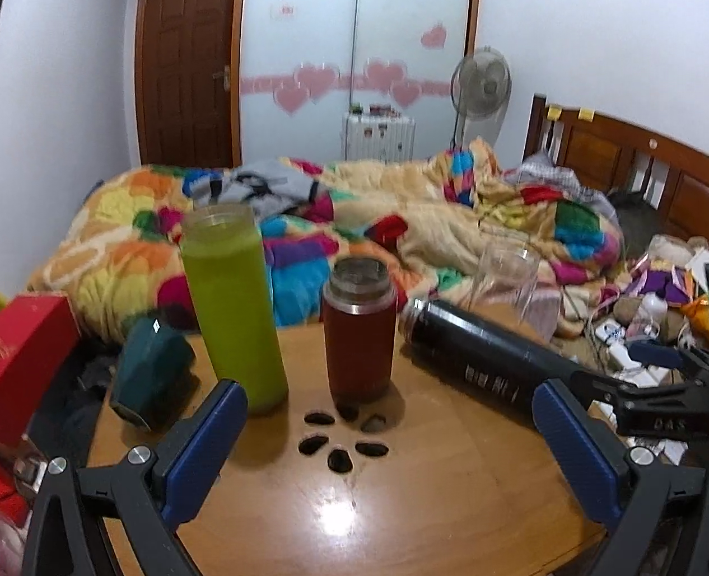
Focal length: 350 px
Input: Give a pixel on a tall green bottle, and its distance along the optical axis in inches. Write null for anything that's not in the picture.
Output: (234, 308), 9.3 in
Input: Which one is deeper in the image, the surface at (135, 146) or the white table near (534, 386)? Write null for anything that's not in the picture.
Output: null
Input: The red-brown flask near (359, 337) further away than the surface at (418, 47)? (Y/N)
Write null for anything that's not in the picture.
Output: N
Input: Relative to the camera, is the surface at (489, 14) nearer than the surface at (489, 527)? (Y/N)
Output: N
